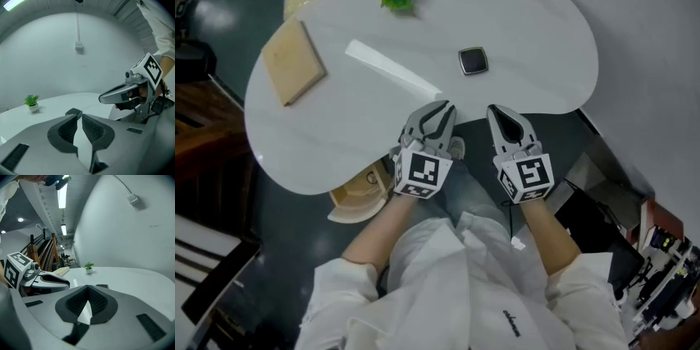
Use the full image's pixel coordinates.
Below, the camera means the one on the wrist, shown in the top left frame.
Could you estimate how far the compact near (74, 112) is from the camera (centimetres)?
23.1
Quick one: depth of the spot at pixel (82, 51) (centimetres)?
57.3
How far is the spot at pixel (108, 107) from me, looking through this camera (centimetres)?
31.5
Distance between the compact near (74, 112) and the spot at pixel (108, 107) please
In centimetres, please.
21.3
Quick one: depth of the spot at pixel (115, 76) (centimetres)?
76.2
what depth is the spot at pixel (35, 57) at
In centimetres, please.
40.4
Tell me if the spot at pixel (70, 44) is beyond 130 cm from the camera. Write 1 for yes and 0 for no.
0
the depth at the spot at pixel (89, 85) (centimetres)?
66.3
